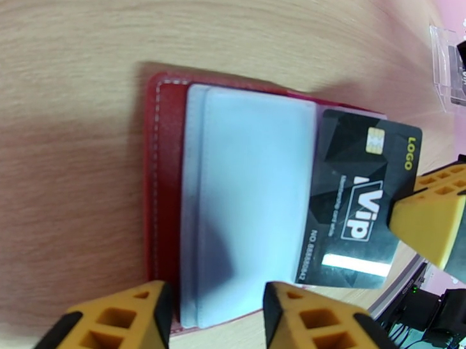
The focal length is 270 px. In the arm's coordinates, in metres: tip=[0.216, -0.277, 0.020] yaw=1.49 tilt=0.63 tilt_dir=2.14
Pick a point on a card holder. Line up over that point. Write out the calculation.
Card holder: at (163, 184)
Where the gripper would land: (211, 285)
Error right in the picture ≈ -0.015 m
Error up in the picture ≈ 0.041 m
Picture right, in the arm's axes = (cos(yaw), sin(yaw)) = (cos(1.49), sin(1.49)) = (0.081, 0.997)
Picture up, in the arm's axes = (-sin(yaw), cos(yaw)) = (-0.997, 0.081)
Move = error right × picture right + error up × picture up = -0.015 × (0.081, 0.997) + 0.041 × (-0.997, 0.081) = (-0.042, -0.012) m
New position = tip + move = (0.216, -0.277) + (-0.042, -0.012) = (0.174, -0.289) m
Length of the move = √((-0.042)² + (-0.012)²) = 0.044 m
Lined up before the move (within 0.02 m)? 0.044 ≥ 0.02, so no
